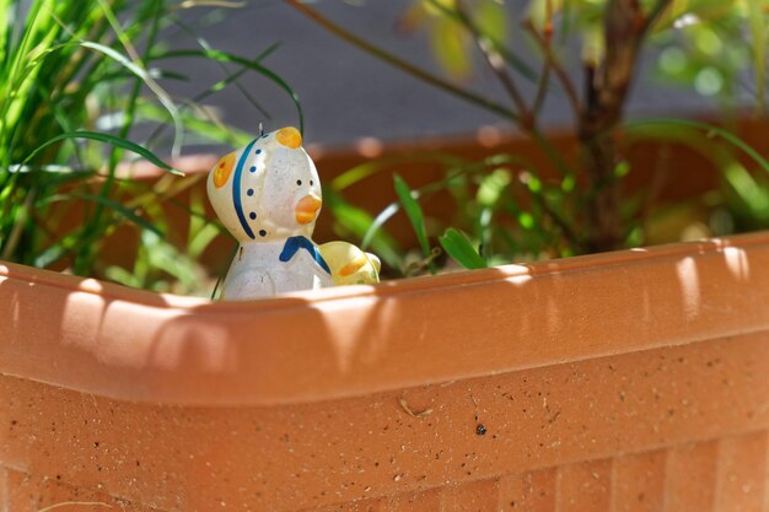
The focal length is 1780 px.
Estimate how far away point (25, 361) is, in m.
0.69
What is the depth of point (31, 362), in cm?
68.4
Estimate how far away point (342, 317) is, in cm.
66.1
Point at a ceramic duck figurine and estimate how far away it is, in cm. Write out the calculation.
Pixel: (279, 221)
Edges: (241, 149), (313, 287)
Span in pixels = sqrt((313 - 241)**2 + (287 - 149)**2) = 156 px
Real span ~ 6.4 cm
Distance = focal length * real span / span in pixels = 1780 * 6.4 / 156 = 73.0 cm
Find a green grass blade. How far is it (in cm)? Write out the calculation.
Pixel: (107, 140)
Edges: (43, 143), (183, 173)
Span in pixels = sqrt((183 - 43)**2 + (173 - 143)**2) = 143 px
Real span ~ 5.8 cm
Distance = focal length * real span / span in pixels = 1780 * 5.8 / 143 = 72.2 cm
